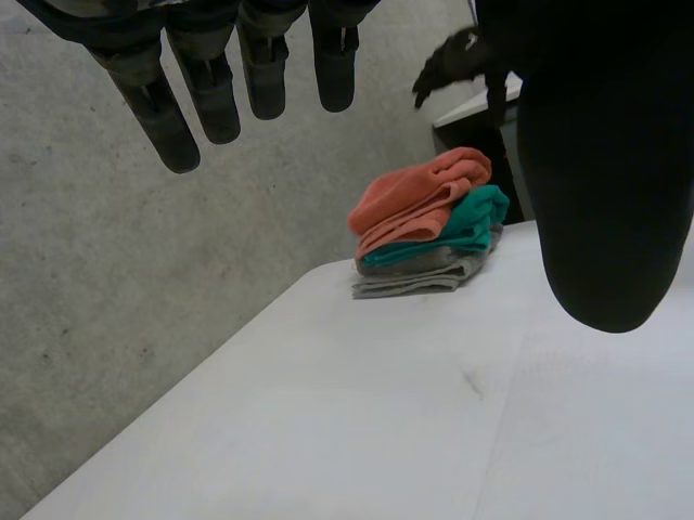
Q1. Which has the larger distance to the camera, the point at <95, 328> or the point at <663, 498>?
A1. the point at <95, 328>

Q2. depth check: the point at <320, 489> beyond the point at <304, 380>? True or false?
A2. false

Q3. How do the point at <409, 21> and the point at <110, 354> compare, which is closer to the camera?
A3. the point at <110, 354>

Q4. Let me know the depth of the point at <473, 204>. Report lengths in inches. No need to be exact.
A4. 23 inches

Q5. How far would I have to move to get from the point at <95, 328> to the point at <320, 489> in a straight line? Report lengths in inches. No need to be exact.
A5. 17 inches

